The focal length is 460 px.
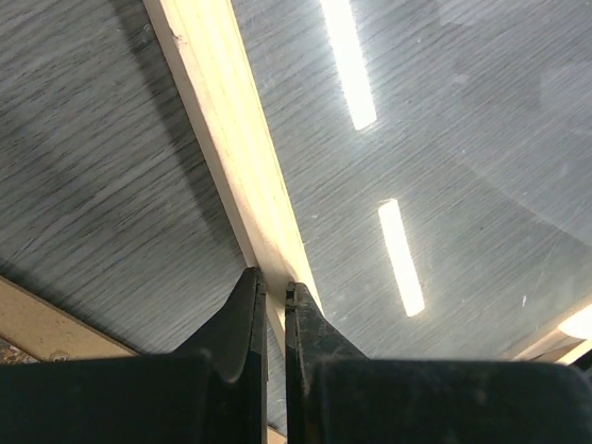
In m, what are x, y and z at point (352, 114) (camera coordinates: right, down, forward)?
(0.019, -0.037, 0.157)

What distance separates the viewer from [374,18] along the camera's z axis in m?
0.146

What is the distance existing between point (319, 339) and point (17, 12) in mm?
99

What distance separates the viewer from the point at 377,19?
0.147 m

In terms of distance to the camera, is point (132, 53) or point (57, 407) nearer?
point (57, 407)

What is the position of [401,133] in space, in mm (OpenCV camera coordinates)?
(39, -33, 170)

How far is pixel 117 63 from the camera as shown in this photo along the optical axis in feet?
0.386

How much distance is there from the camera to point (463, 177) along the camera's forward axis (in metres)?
0.197

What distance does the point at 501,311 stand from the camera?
0.257m

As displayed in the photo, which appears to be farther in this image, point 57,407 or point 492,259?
point 492,259

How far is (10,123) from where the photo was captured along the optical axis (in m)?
0.112

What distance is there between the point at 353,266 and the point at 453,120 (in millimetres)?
69

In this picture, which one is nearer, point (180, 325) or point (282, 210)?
point (282, 210)

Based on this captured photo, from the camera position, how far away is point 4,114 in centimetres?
11.1

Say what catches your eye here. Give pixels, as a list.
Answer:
- clear sheet (499, 135)

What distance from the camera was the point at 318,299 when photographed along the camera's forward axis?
0.184 metres

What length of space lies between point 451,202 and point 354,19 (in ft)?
0.303

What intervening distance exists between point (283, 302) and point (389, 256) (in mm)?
68
